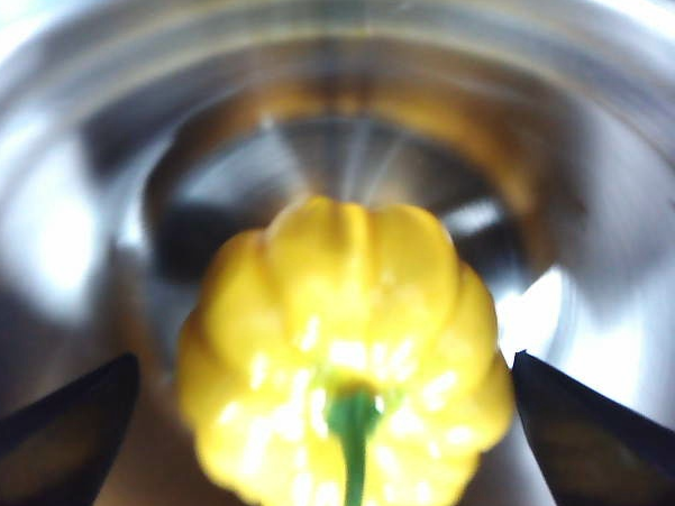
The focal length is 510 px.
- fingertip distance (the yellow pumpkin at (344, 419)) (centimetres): 2.6
